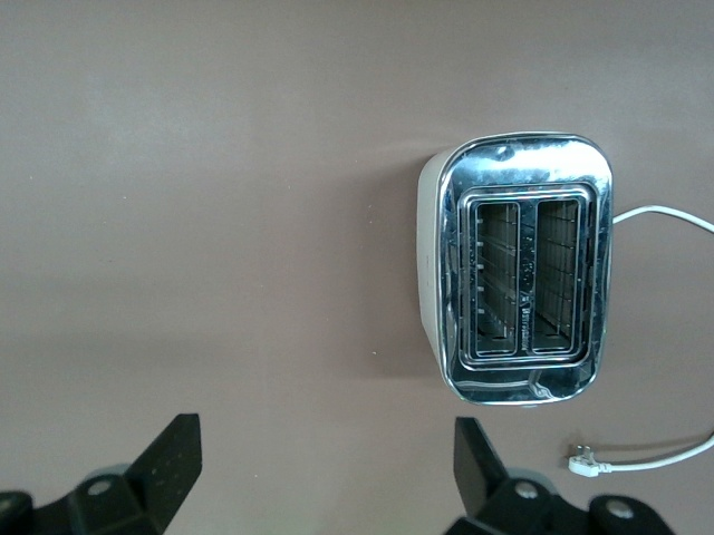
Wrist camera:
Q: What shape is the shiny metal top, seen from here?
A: Rectangle with rounded corners
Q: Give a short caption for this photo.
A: Unplugged toaster on a plain surface
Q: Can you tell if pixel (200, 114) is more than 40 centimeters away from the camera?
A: Yes
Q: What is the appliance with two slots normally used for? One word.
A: Toasting
